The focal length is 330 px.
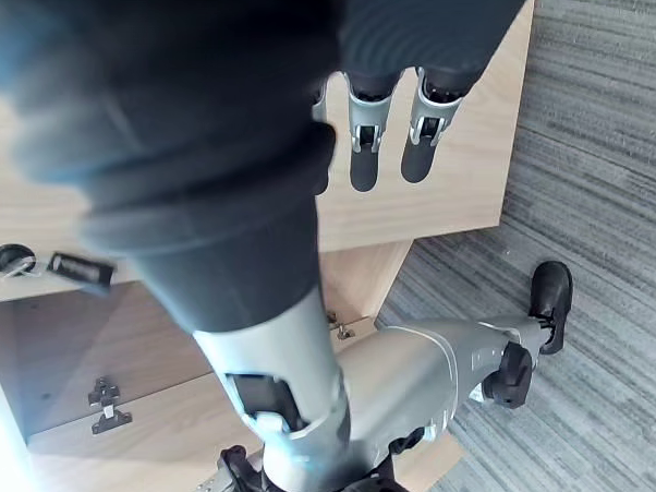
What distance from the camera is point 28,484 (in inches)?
18.48

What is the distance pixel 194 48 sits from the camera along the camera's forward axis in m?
0.040

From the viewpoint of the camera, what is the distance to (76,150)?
4.5 centimetres

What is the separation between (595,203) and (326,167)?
0.716m

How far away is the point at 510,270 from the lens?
28.38 inches

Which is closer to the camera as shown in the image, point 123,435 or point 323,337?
point 323,337

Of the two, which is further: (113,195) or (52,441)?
(52,441)

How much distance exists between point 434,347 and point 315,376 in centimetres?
21.2

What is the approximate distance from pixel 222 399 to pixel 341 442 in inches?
22.29

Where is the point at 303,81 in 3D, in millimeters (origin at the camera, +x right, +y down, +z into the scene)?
(-4, -25, 51)

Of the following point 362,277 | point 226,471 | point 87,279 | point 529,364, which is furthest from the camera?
point 362,277

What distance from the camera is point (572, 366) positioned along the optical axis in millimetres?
648

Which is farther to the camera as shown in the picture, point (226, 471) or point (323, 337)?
point (226, 471)

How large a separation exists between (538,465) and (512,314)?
1.141 feet

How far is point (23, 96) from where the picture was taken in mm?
41

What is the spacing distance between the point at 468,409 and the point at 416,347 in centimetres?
68.6

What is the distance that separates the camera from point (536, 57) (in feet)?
2.117

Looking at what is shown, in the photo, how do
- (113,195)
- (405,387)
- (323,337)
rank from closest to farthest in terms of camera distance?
(113,195) < (323,337) < (405,387)

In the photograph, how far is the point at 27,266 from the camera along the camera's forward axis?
22.8 centimetres

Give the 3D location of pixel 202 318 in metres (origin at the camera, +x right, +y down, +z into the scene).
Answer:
(-0.031, 0.018, 0.080)

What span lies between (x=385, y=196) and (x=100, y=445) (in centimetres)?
62.3

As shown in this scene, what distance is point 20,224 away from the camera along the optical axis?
0.222 m

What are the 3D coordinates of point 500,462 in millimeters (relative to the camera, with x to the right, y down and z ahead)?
(426, 533, 788)
